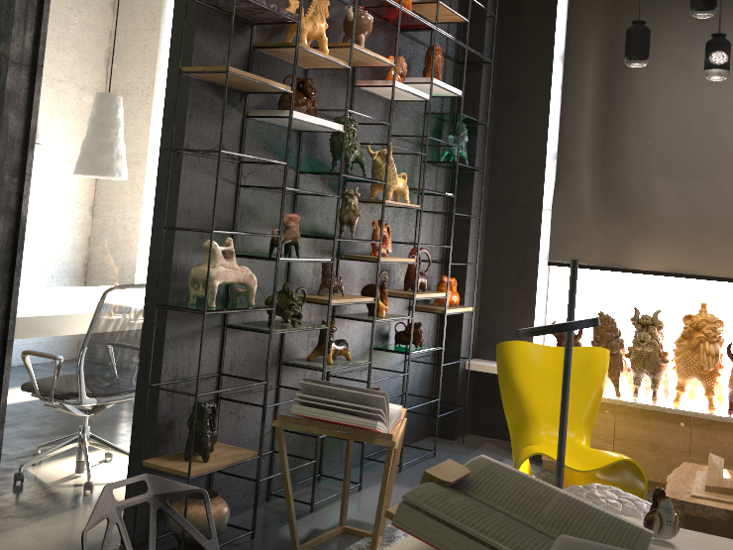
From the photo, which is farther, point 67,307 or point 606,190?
point 606,190

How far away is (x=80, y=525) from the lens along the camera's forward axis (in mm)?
3682

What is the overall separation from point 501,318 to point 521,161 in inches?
46.4

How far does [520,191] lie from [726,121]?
1.52 metres

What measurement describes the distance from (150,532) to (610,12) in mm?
5198

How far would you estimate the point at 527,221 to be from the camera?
643 cm

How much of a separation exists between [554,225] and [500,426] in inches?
60.1

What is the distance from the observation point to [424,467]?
5648mm

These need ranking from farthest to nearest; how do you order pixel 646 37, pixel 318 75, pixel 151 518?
1. pixel 318 75
2. pixel 646 37
3. pixel 151 518

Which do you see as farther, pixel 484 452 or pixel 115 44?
pixel 115 44

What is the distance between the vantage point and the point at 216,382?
4237 mm

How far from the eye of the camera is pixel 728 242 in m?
5.75

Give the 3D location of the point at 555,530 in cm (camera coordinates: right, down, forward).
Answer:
(35, 47, 166)

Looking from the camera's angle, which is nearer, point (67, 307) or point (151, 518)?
point (151, 518)

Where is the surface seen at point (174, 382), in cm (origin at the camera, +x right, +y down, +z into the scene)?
(-84, 46, 396)

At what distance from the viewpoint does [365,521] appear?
4533 millimetres

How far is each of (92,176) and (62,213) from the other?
200 millimetres

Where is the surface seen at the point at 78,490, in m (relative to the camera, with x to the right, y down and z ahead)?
(-1.14, 0.85, 3.65)

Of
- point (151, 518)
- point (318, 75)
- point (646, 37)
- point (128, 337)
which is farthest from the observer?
point (318, 75)

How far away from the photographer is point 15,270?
3215 millimetres

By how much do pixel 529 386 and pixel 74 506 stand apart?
8.11 ft

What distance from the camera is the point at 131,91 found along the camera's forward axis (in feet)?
11.9

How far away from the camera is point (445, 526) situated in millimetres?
1549
